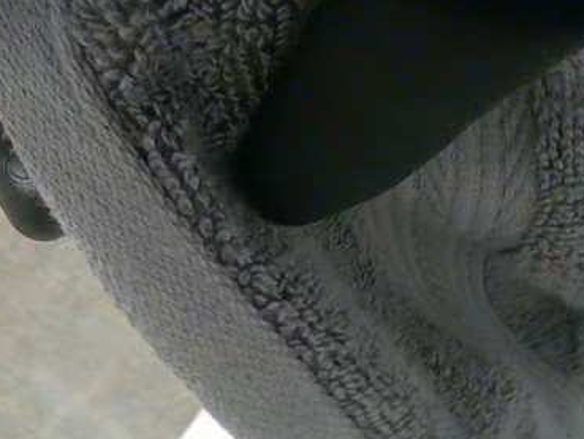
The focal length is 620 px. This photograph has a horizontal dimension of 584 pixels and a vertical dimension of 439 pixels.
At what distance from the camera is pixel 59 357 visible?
65.7 cm

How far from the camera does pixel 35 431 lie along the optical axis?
0.653 meters

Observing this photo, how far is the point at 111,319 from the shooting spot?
2.213 ft

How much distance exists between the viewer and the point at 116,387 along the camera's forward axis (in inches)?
26.79

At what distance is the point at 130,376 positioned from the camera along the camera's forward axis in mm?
685

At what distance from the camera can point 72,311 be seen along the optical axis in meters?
0.659

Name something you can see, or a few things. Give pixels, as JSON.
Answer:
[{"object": "towel", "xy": [339, 368]}]

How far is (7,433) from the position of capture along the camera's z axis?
642 millimetres

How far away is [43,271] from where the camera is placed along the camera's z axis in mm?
647
